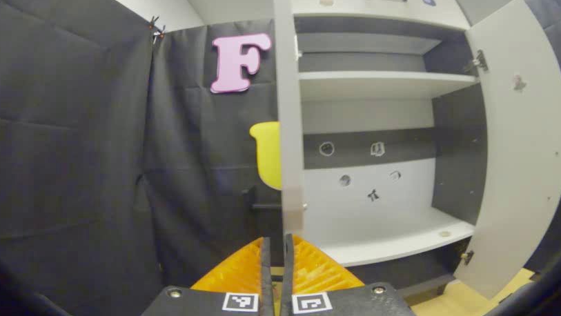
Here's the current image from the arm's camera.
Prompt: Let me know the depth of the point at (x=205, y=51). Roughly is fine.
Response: Roughly 88 cm from the viewpoint.

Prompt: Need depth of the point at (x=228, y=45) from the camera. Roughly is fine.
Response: That's 88 cm.

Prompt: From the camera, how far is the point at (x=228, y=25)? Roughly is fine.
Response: Close to 90 cm.

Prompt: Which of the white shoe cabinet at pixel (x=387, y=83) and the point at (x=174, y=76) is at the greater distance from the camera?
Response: Looks like the point at (x=174, y=76).

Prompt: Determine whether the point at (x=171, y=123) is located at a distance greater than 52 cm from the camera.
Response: yes

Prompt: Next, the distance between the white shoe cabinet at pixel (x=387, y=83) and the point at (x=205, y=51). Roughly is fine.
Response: Roughly 86 cm.

